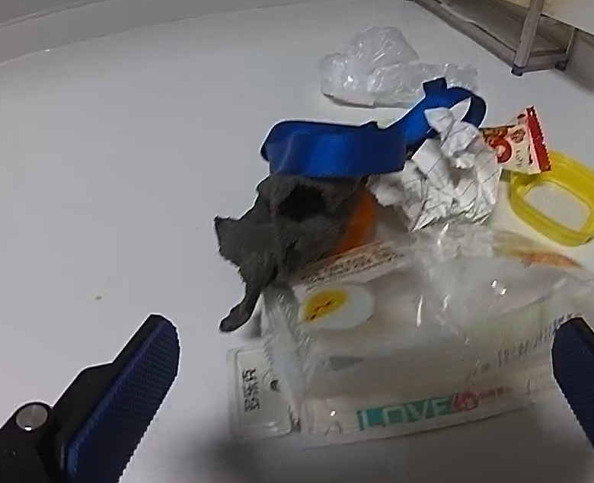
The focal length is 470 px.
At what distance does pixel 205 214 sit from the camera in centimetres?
27.0

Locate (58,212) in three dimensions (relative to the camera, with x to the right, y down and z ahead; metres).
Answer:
(-0.152, -0.014, 0.269)

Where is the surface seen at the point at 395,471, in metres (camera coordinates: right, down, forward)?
(0.037, 0.096, 0.172)

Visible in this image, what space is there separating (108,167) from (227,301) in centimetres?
13.9

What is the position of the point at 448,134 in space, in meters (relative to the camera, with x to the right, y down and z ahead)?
(0.074, -0.052, 0.216)

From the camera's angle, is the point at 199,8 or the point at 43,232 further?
the point at 199,8

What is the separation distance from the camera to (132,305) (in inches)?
8.93

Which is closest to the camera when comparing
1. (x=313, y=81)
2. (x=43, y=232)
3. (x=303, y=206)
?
(x=303, y=206)

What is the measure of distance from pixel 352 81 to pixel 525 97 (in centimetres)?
16.8

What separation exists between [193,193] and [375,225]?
118mm

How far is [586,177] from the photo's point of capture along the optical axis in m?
0.271

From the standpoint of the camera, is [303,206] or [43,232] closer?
[303,206]

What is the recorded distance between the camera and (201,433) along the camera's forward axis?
18.5 centimetres

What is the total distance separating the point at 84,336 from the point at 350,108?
249 millimetres

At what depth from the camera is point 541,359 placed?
7.86 inches

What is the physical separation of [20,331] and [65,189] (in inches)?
4.25

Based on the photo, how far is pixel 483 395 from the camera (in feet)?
0.628

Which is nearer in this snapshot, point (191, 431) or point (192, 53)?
point (191, 431)

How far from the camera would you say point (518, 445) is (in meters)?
0.175

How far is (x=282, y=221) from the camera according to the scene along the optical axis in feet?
0.547

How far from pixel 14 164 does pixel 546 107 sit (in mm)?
442

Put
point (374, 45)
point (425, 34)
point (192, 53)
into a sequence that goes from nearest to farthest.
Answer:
1. point (374, 45)
2. point (192, 53)
3. point (425, 34)

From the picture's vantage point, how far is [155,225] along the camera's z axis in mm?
263
